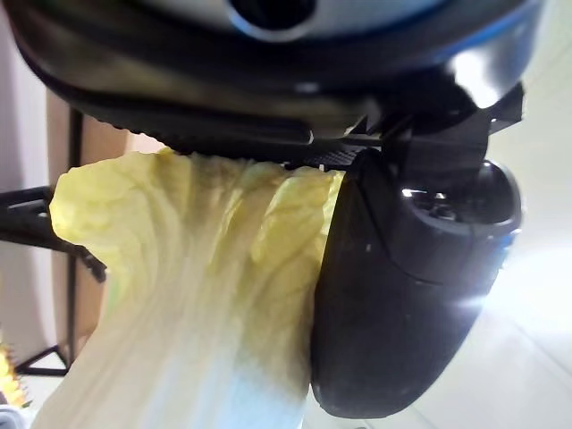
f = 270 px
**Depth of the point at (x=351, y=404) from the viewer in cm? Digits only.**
7.1

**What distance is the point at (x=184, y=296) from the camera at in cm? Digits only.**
7.4

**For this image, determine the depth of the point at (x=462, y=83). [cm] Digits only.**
4.2

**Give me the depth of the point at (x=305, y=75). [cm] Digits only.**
4.1

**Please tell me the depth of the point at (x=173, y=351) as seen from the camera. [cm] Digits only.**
6.8

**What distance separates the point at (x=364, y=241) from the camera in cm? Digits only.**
5.2

